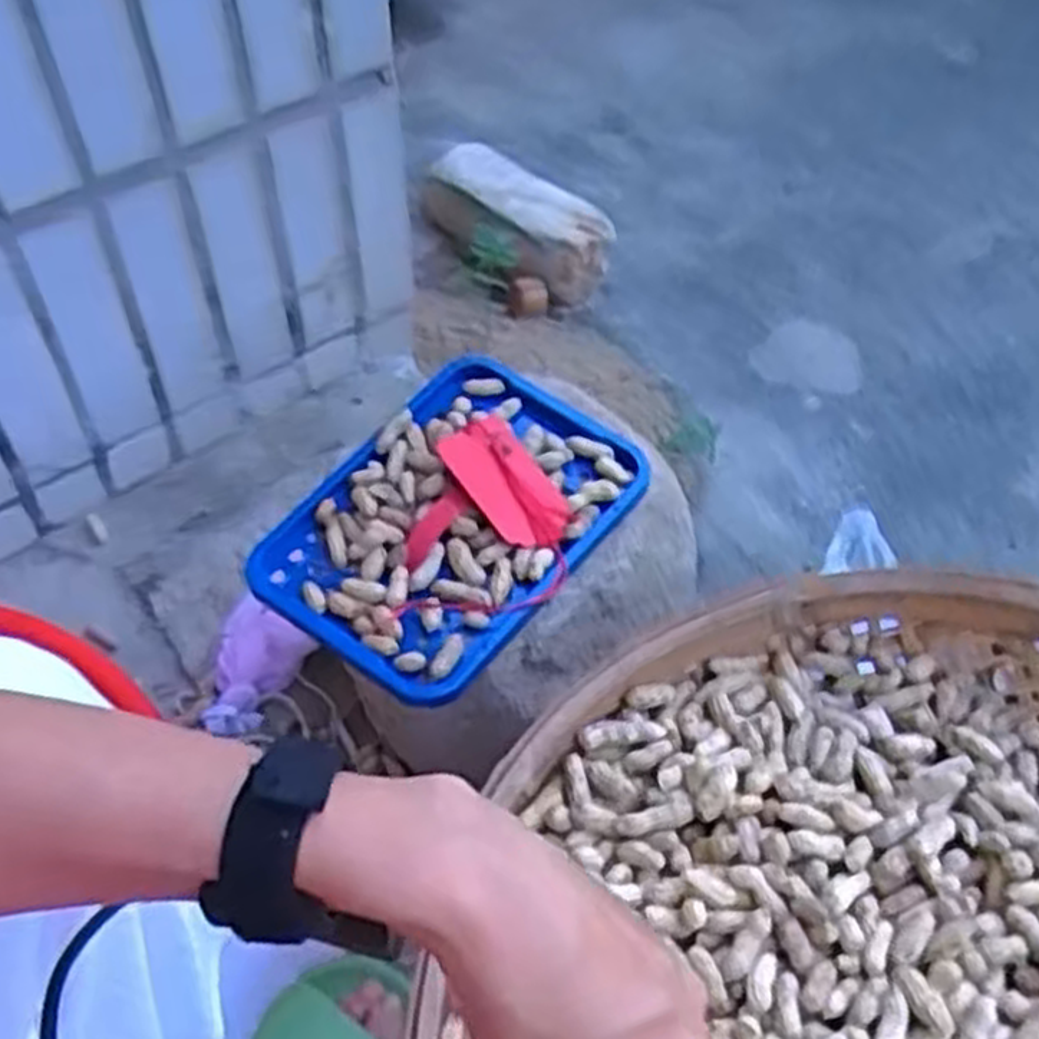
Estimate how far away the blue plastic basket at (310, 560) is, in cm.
74.0
